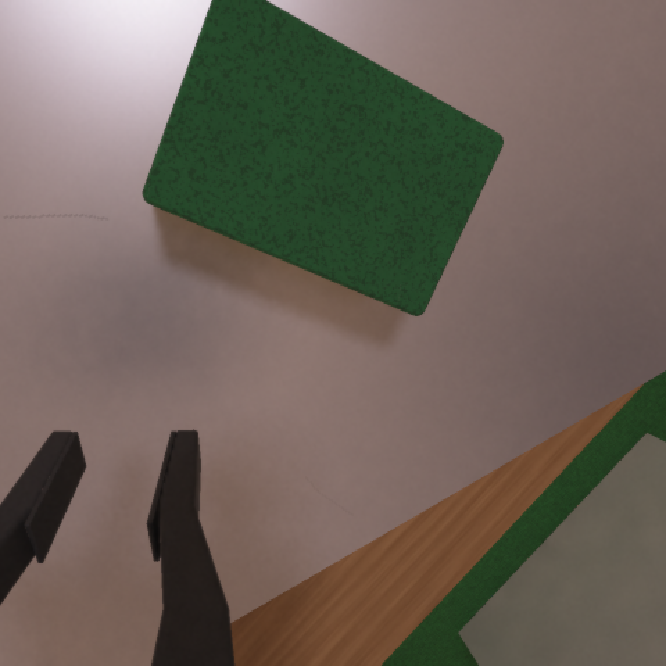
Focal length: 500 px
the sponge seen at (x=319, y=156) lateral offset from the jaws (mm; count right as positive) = 46
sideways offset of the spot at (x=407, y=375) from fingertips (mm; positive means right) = 86
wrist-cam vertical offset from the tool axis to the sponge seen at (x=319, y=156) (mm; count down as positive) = -51
